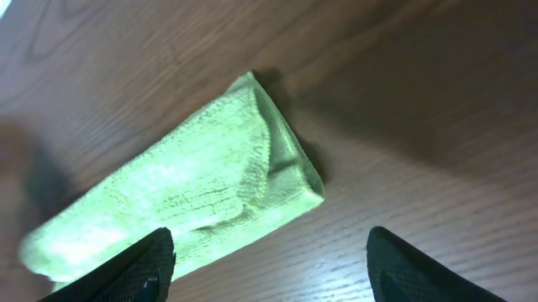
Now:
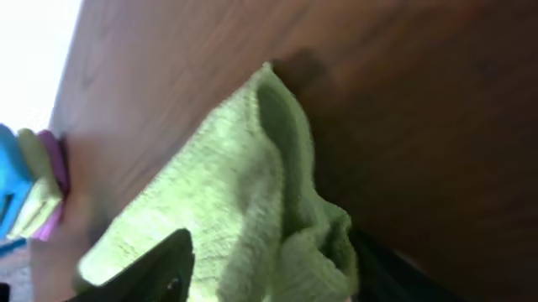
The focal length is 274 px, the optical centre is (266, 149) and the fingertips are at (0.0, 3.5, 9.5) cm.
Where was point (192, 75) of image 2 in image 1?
[179, 68]
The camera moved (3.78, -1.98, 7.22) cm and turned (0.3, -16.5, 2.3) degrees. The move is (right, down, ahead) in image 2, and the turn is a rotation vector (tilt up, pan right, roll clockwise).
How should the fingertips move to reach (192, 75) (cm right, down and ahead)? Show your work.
Match in image 1: (179, 68)
Lens distortion: small
Without the rotation = (179, 68) rotated by (-0.3, 16.5, -2.3) degrees = (258, 75)
Shift in x = 258 - 192 = 66 px
Pixels from centre = 258 - 266 = -8 px
Depth = (focal length × move right - pixels from centre × move ahead) / shift = (274 × 3.78 - (-8) × 7.22) / 66 = (1035.72 - (-57.76)) / 66 = 1093.48 / 66 = 16.6 cm
Right of the camera = (x - centre x) × depth / focal length = (192 - 266) × 16.6 / 274 = -4.5 cm
Down from the camera = (y - centre y) × depth / focal length = (75 - 149) × 16.6 / 274 = -4.5 cm
From the fingertips = (right, down, depth) - fingertips = (-4.5, -4.5, 16.6) - (0.0, 3.5, 9.5) = (-4.5, -8.0, 7.1) cm
If I closed now, would that point be between the fingertips? no
